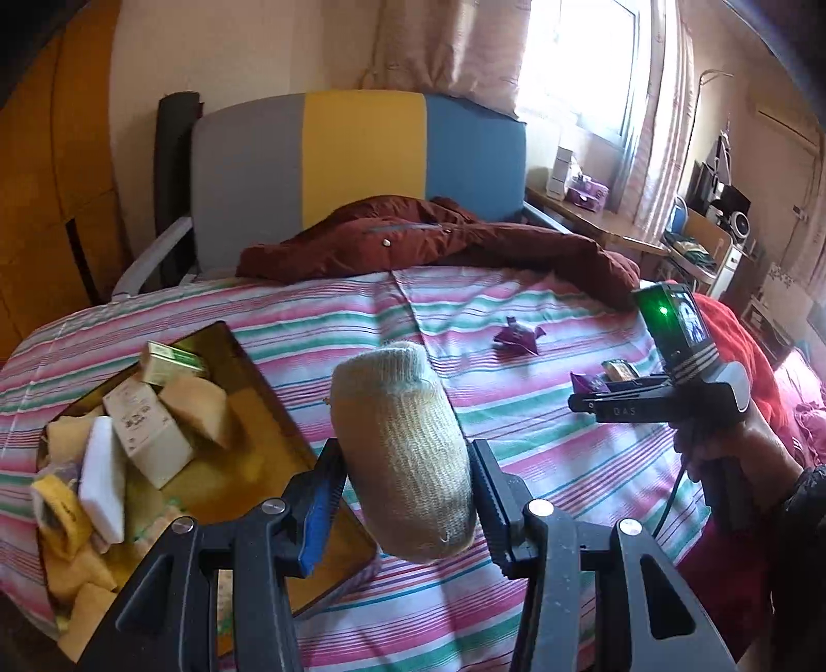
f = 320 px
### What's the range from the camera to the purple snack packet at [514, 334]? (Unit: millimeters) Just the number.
359

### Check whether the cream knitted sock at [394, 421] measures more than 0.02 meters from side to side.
Yes

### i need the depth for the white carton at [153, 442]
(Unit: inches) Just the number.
7.2

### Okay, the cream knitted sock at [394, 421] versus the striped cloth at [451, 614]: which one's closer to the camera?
cream knitted sock

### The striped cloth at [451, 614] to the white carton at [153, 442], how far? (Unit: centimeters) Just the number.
25.3

